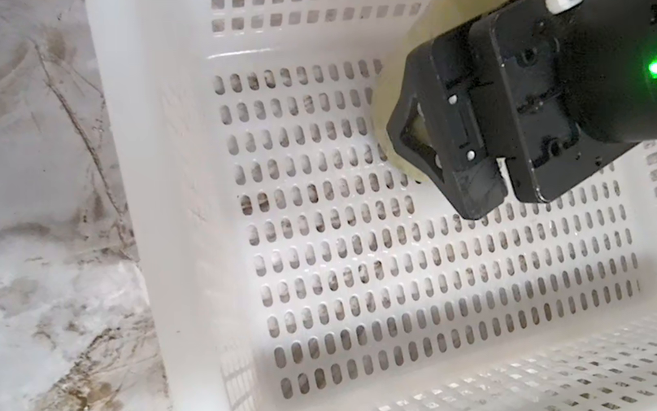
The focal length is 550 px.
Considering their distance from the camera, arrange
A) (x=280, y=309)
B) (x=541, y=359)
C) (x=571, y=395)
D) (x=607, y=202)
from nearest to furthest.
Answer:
(x=571, y=395) < (x=280, y=309) < (x=541, y=359) < (x=607, y=202)

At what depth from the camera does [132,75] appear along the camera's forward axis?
0.672 ft

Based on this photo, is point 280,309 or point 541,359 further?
point 541,359

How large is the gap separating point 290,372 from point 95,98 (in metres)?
0.17

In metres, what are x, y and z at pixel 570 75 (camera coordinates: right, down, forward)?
(0.084, -0.041, 0.194)

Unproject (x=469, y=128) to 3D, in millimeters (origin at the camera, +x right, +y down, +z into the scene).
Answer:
(54, -26, 213)

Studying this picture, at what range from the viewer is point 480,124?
0.21 metres

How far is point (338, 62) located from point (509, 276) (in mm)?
159

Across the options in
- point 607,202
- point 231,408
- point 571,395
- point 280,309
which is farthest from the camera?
point 607,202

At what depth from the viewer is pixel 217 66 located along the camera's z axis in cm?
31.7

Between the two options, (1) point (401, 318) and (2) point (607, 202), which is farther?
(2) point (607, 202)

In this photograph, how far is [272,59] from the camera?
326mm

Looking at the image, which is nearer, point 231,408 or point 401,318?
point 231,408

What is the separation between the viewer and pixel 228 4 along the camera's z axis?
0.948ft

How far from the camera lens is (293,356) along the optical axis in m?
0.29

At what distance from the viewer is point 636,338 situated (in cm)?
31.5

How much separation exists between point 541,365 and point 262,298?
16.8 cm

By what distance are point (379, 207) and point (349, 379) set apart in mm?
95

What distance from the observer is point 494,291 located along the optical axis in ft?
1.07

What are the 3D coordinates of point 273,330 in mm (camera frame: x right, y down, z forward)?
(-29, 65, 291)

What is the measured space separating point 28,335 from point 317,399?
145 millimetres

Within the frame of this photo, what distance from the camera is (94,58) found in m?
0.30

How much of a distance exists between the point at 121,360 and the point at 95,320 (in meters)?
0.02
